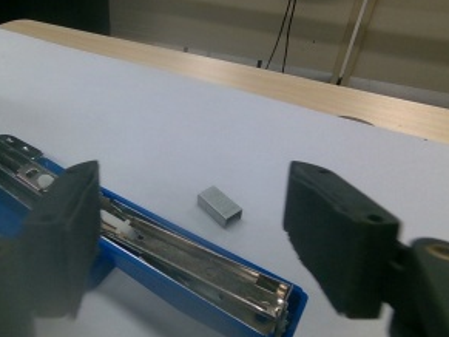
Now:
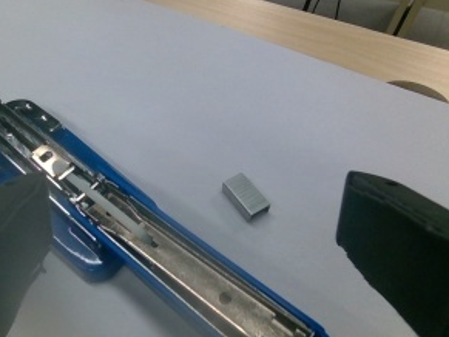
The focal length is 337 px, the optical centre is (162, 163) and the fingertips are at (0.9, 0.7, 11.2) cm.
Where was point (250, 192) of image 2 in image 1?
[223, 200]
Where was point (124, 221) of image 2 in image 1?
[110, 221]
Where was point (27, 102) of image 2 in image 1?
[8, 137]
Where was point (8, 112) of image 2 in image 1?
out of view
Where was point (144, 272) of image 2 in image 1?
[134, 262]
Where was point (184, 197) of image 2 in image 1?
[163, 211]
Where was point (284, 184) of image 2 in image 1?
[252, 195]
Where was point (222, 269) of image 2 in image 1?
[206, 249]
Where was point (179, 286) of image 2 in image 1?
[168, 267]
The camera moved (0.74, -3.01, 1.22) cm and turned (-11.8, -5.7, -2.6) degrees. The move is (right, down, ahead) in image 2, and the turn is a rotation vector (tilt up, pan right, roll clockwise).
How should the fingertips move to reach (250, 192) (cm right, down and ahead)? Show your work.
Match in image 1: (223, 200)
Lens distortion: small
With the camera's turn undone = (223, 200) rotated by (11.8, 5.7, 2.6) degrees = (258, 134)
Shift in y = 134 − 192 = -58 px
Pixels from centre = 134 − 163 = -29 px
Depth = (focal length × move down − pixels from centre × move ahead) / shift = (337 × (-3.01) − (-29) × 1.22) / (-58) = (-1014.37 − (-35.38)) / (-58) = -978.99 / (-58) = 16.9 cm
Right of the camera = (x − centre x) × depth / focal length = (250 − 162) × 16.9 / 337 = 4.4 cm
Down from the camera = (y − centre y) × depth / focal length = (192 − 163) × 16.9 / 337 = 1.5 cm
Offset = (right, down, depth) − fingertips = (4.4, 1.5, 16.9) − (0.9, 0.7, 11.2) = (3.5, 0.8, 5.7) cm
Between the fingers? no
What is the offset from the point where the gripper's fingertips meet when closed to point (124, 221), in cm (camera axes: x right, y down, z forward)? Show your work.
Match in image 1: (110, 221)
Lens distortion: small
With the camera's turn undone = (110, 221) rotated by (11.8, 5.7, 2.6) degrees = (144, 149)
Shift in y = 149 − 221 = -72 px
Pixels from centre = 149 − 163 = -14 px
Depth = (focal length × move down − pixels from centre × move ahead) / shift = (337 × (-3.01) − (-14) × 1.22) / (-72) = (-1014.37 − (-17.08)) / (-72) = -997.29 / (-72) = 13.9 cm
Right of the camera = (x − centre x) × depth / focal length = (124 − 162) × 13.9 / 337 = -1.6 cm
Down from the camera = (y − centre y) × depth / focal length = (221 − 163) × 13.9 / 337 = 2.4 cm
Offset = (right, down, depth) − fingertips = (-1.6, 2.4, 13.9) − (0.9, 0.7, 11.2) = (-2.5, 1.7, 2.7) cm
Between the fingers? no
